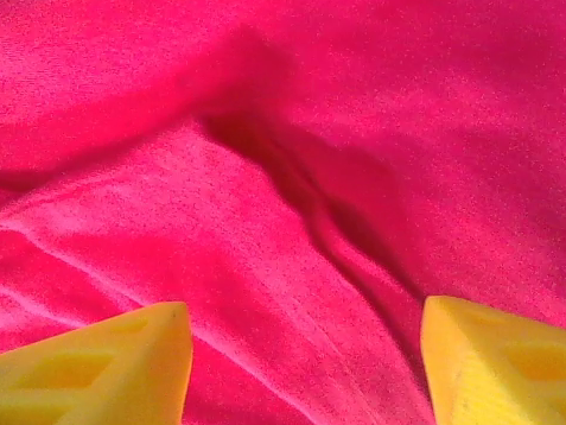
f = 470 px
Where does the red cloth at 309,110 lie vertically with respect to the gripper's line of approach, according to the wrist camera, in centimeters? up 2.1
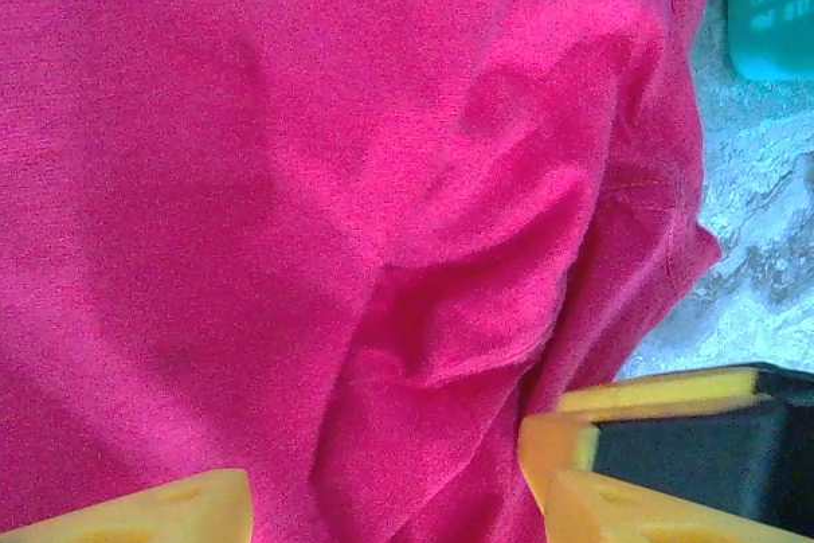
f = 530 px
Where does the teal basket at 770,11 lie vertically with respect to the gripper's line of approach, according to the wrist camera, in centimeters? up 8.6
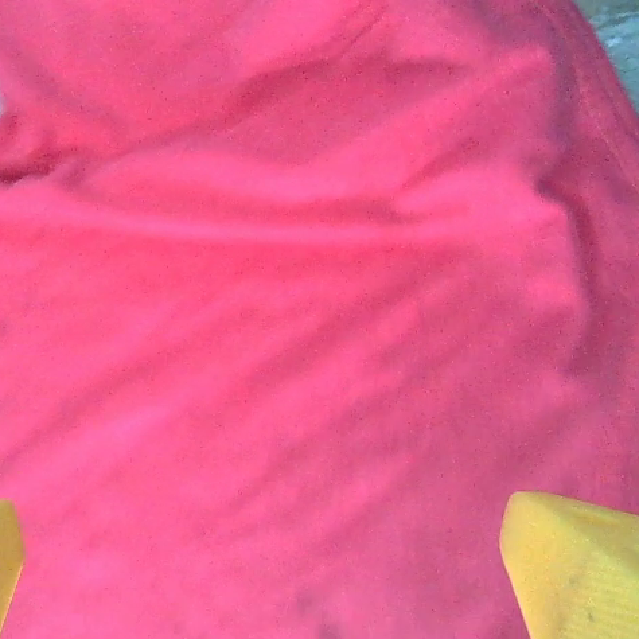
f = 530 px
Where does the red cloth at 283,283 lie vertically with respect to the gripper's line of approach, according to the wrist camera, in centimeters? up 0.1
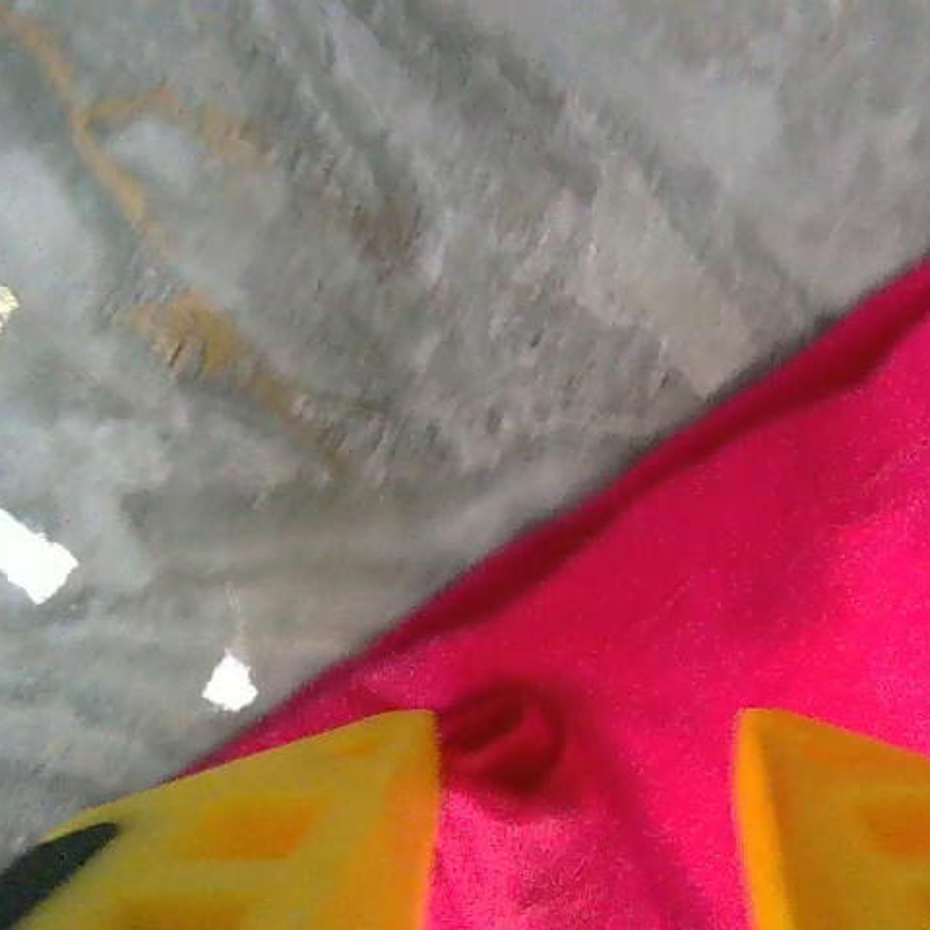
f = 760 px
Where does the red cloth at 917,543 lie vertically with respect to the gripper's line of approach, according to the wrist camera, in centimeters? up 2.0
